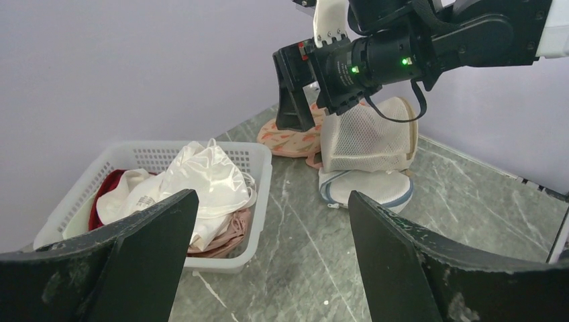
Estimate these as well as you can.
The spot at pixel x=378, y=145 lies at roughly 55.8 centimeters from the camera.
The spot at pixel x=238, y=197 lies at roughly 54.4 centimeters from the camera.
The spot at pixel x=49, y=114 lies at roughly 50.0 centimeters from the camera.
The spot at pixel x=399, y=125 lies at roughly 55.2 centimeters from the camera.
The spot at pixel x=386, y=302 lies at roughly 9.6 centimeters from the camera.
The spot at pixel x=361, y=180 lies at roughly 58.1 centimeters from the camera.
